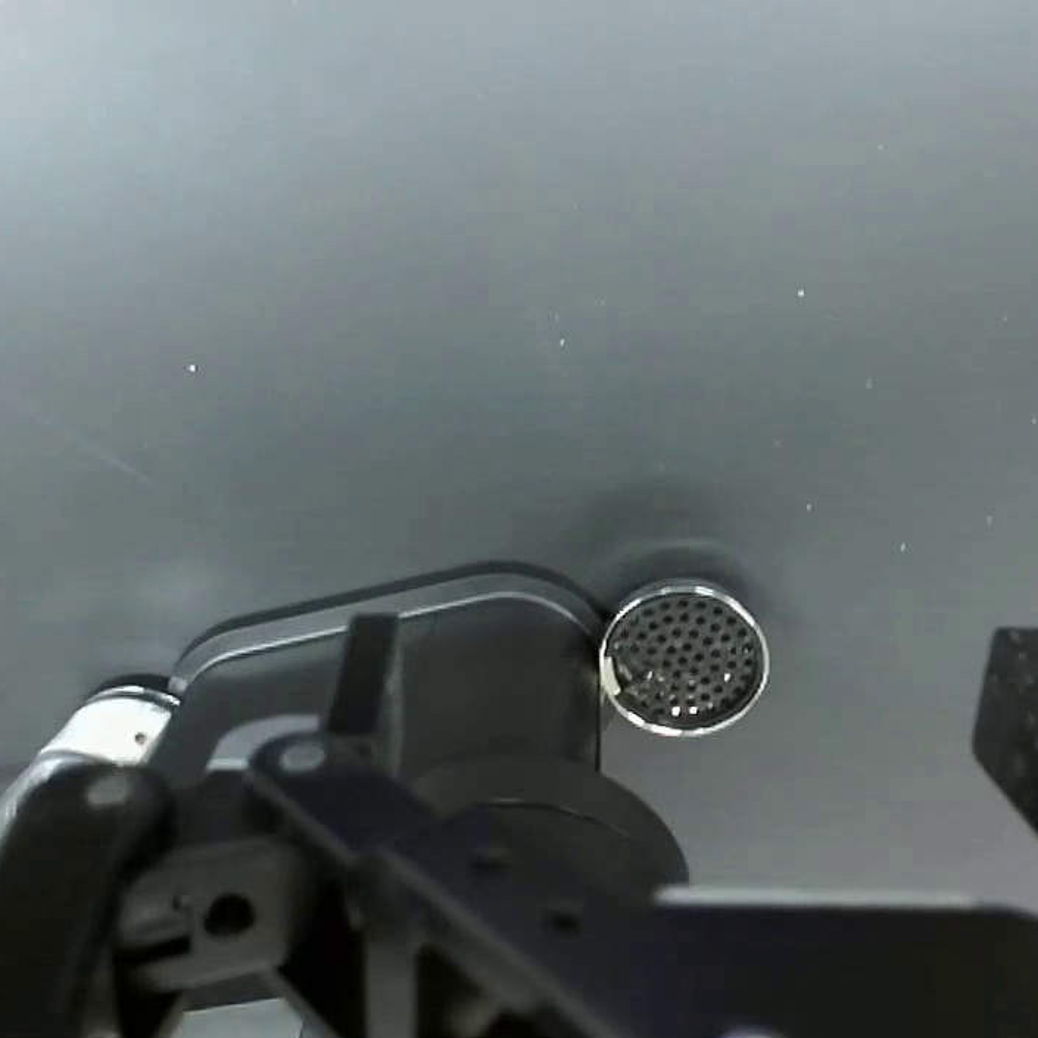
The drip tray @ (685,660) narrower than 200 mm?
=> yes
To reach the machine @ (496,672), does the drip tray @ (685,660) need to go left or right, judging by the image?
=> left
